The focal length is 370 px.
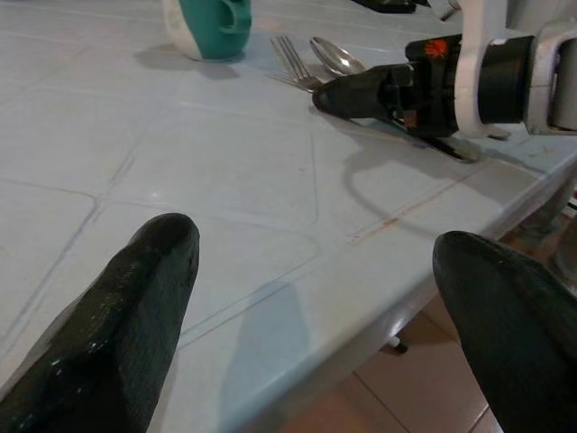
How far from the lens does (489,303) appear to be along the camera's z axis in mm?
77

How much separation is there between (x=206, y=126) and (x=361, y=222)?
13.0 centimetres

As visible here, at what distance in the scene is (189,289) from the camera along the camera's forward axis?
0.101 m

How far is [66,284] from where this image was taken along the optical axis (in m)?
0.145

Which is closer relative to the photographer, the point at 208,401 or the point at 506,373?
the point at 506,373

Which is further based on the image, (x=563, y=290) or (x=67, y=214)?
(x=67, y=214)

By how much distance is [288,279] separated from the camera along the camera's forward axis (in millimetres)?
156

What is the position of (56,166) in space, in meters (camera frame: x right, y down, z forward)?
(-0.133, -0.027, 0.204)

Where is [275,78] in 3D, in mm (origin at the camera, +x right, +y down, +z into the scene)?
(-15, -118, 319)

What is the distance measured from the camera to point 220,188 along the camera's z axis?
7.80 inches

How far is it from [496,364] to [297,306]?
0.268 ft

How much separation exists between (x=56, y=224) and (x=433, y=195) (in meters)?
0.194

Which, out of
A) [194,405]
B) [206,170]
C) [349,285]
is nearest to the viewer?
[194,405]

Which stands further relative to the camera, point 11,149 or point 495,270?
point 11,149

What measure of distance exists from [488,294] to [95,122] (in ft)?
0.832

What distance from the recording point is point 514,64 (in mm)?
190

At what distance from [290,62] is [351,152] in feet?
0.427

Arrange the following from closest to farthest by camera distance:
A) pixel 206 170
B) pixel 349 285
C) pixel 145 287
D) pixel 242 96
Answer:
pixel 145 287 < pixel 349 285 < pixel 206 170 < pixel 242 96

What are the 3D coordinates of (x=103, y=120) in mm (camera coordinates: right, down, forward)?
(-128, -64, 247)

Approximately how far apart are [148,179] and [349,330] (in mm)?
134

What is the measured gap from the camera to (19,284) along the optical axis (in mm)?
144

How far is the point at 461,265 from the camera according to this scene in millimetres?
88

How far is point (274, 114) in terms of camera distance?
0.883 ft
